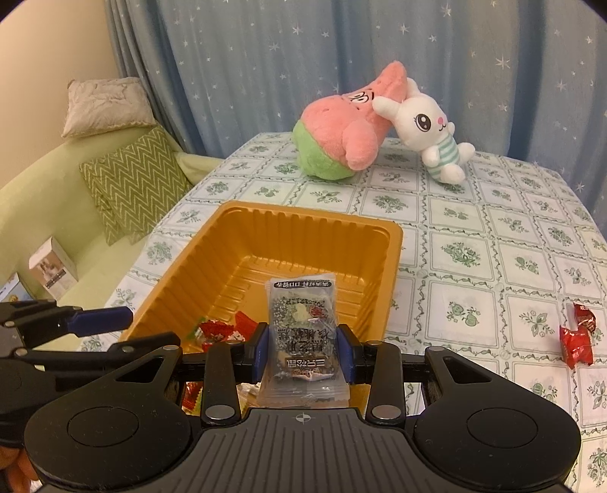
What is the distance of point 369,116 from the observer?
397 mm

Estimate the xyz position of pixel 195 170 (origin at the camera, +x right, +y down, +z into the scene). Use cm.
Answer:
(-44.4, -38.1, 107.5)

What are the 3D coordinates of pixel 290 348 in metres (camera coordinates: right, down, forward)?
(-0.006, 0.042, 0.134)

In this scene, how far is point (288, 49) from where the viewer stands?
2.158ft

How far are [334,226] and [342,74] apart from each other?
0.655m

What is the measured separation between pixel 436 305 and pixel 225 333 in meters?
0.215

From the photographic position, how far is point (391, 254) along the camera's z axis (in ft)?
0.819

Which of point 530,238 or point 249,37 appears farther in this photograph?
point 249,37

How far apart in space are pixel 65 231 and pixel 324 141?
3.645 ft

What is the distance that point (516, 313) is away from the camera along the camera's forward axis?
247mm

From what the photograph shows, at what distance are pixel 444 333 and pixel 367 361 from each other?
0.653 feet

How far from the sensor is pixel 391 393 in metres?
0.065

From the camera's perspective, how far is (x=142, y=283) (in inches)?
13.50

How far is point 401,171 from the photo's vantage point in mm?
469

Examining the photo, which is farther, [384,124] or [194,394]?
[384,124]

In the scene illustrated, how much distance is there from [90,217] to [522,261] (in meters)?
1.367

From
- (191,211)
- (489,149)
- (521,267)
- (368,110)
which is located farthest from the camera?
(489,149)

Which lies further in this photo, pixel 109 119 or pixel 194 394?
pixel 109 119

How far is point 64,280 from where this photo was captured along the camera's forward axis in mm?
797

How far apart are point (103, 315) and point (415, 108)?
0.465 m

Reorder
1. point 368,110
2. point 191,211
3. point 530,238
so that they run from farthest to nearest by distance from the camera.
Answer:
point 191,211 > point 368,110 > point 530,238

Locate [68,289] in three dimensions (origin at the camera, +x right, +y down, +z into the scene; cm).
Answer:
(-90.7, 10.6, 81.7)

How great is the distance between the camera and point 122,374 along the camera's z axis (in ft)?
0.214
